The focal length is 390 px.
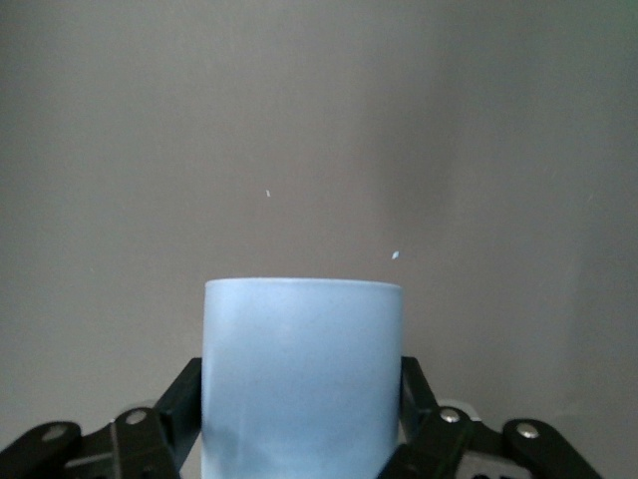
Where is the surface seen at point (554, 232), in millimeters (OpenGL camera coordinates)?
(257, 10, -422)

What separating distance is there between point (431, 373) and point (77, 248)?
0.411 m

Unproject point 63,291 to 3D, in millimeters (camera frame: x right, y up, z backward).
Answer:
(-280, -55, -414)

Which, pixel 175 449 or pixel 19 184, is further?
pixel 19 184

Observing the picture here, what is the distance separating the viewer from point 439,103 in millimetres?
407

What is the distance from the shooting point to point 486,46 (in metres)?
0.404

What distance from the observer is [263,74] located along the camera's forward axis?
400 mm

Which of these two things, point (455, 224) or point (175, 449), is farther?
point (455, 224)

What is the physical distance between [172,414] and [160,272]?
1.063 feet

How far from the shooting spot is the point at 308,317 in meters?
0.118

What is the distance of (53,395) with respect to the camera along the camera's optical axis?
42.4 cm

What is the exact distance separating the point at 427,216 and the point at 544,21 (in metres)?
0.239

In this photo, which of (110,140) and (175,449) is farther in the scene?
(110,140)

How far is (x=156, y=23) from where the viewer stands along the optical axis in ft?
1.287

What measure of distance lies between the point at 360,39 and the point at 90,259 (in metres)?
0.370

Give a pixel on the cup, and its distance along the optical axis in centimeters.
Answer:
[302, 379], 11.7 centimeters

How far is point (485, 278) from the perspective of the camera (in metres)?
0.424

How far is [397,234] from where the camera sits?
418 millimetres
